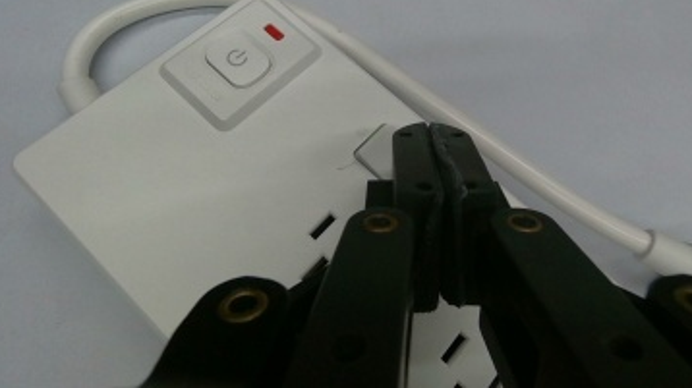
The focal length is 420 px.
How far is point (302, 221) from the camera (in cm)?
10.8
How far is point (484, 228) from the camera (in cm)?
7.6
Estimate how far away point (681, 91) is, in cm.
16.8
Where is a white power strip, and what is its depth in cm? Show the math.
Pixel: (200, 178)
Opposite edges: (98, 259), (364, 73)
Size in pixels = √((364 - 98)² + (259 - 73)²) = 325 px
Real size ≈ 8.3 cm
Distance = focal length · real size / size in pixels = 420 · 8.3 / 325 = 10.7 cm
